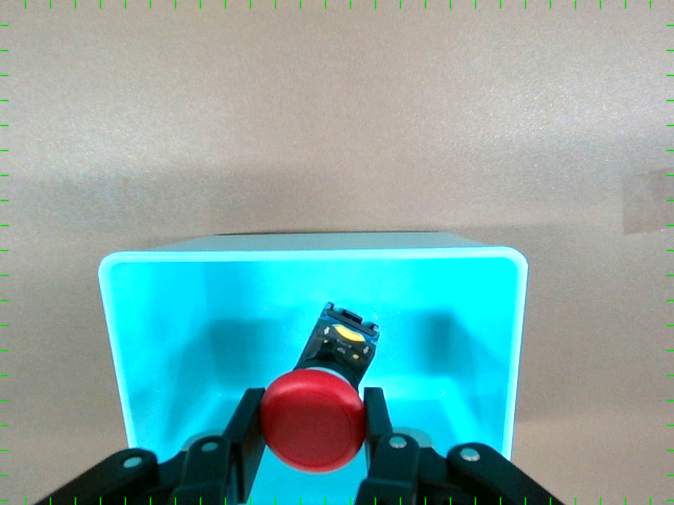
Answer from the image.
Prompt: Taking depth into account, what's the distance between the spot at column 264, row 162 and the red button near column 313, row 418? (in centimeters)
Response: 11.9 centimetres.

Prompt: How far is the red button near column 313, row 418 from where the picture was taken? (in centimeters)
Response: 13.9 centimetres.

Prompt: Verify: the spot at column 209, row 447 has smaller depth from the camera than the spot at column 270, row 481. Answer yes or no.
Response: Yes.

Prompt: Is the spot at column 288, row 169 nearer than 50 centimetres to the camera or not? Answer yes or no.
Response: Yes.

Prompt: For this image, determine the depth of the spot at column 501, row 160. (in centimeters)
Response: 19.4 centimetres.

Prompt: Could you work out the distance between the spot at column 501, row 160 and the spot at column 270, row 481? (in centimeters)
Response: 17.9 centimetres.

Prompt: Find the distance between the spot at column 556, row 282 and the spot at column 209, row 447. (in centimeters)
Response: 17.9 centimetres.

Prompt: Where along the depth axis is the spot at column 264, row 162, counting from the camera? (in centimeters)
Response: 19.7 centimetres.

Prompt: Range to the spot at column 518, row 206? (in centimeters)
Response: 19.9 centimetres.

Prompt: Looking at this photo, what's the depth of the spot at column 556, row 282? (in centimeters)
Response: 20.7 centimetres.

